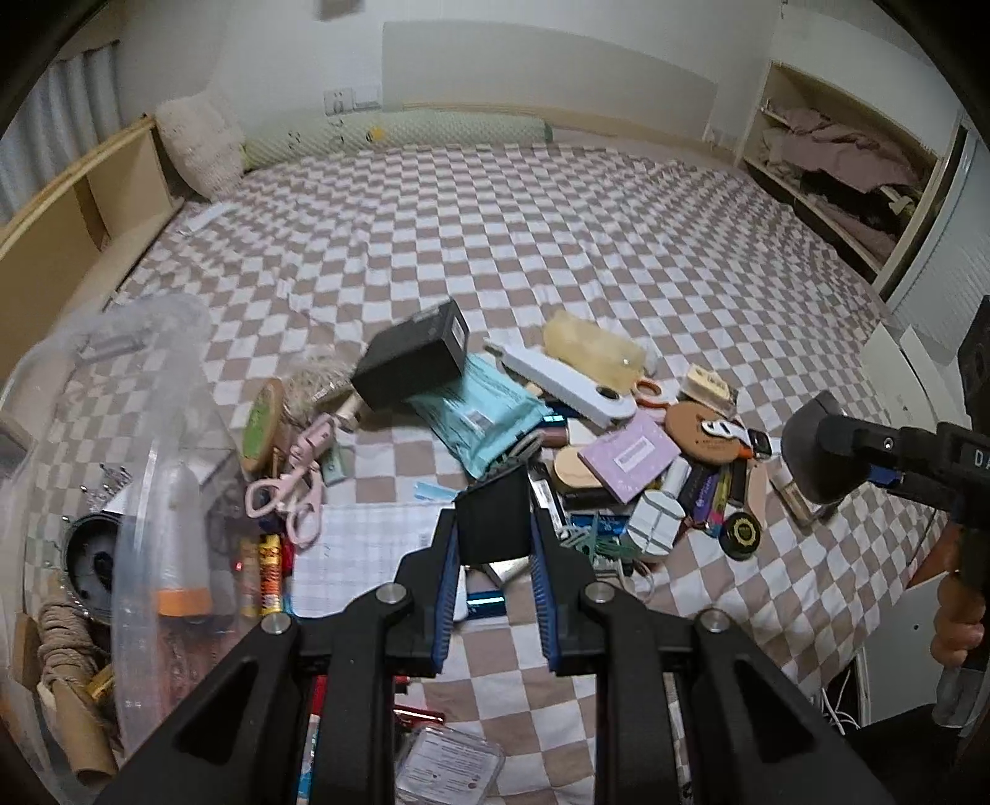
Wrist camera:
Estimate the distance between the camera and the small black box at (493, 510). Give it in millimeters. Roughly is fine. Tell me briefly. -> It's about 107mm away.
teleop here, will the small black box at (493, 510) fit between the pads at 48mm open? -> yes
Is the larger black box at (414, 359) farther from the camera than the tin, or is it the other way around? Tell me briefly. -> My answer is the larger black box.
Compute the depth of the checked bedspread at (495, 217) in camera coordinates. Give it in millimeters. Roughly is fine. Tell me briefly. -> I'd say 616mm.
